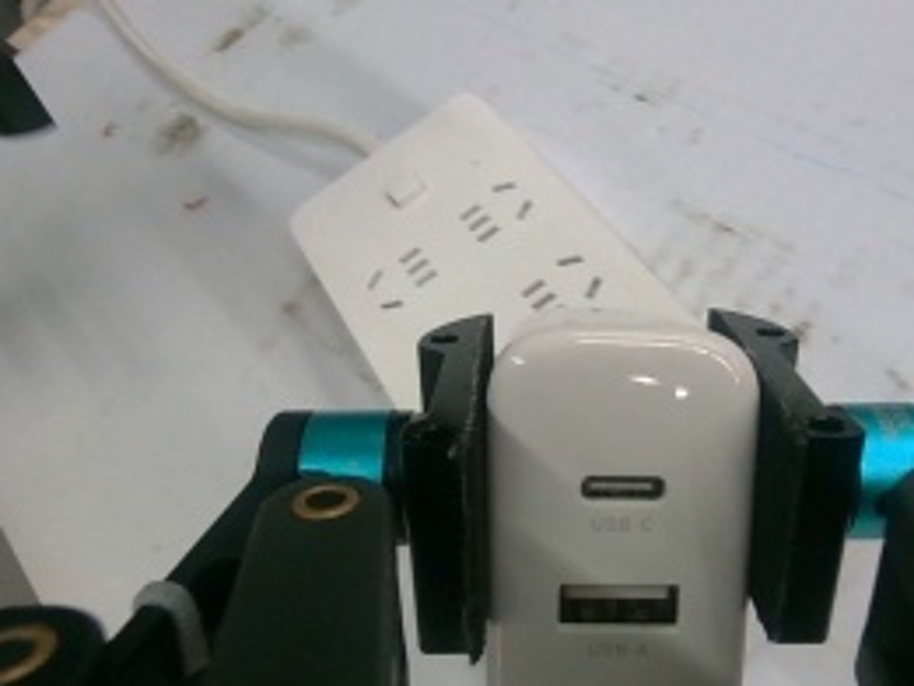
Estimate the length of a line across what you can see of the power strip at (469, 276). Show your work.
Real size ≈ 8.6 cm
Opposite edges: (362, 348), (583, 201)
Apparent size = √((583 − 362)² + (348 − 201)²) = 265 px
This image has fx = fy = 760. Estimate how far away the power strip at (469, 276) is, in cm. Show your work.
Depth = focal length × real size / apparent size = 760 × 8.6 / 265 = 24.7 cm
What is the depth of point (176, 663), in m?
0.071
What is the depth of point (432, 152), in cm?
27.5
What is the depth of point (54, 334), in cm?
34.4
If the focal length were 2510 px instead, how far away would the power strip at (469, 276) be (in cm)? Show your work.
Depth = focal length × real size / apparent size = 2510 × 8.6 / 265 = 81.5 cm
